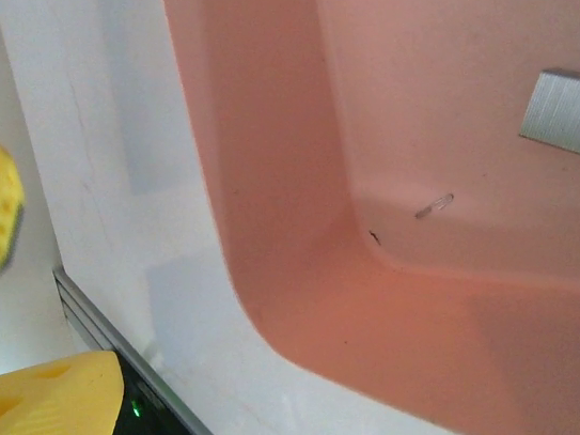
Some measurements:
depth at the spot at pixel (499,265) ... 9.7 cm.
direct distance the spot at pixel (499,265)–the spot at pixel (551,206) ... 1.9 cm.
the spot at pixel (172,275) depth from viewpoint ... 25.5 cm.
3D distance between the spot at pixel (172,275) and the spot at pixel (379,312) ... 17.8 cm.
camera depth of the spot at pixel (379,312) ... 10.4 cm.
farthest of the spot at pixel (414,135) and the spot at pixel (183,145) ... The spot at pixel (183,145).
